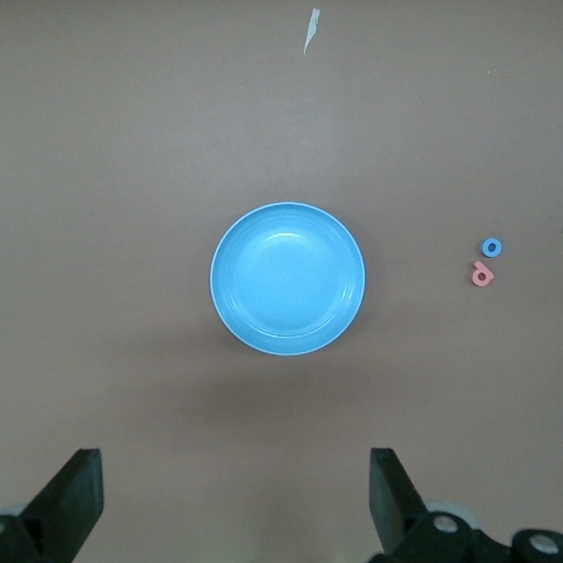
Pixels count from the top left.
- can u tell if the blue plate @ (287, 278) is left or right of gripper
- From what I can see, right.
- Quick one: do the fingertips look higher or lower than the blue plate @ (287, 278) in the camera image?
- In the camera image, the fingertips appear lower than the blue plate @ (287, 278).
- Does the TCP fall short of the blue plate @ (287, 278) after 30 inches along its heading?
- Nope
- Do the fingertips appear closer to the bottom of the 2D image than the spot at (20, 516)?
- Nope.
